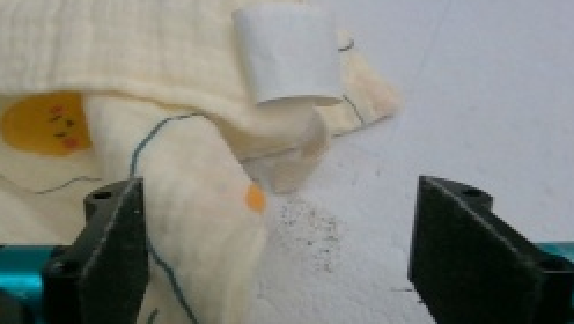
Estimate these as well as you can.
- Distance (the cloth at pixel x=26, y=33, the surface at x=72, y=35) (inches): 0.5
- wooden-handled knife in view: no
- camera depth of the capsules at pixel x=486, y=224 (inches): not visible
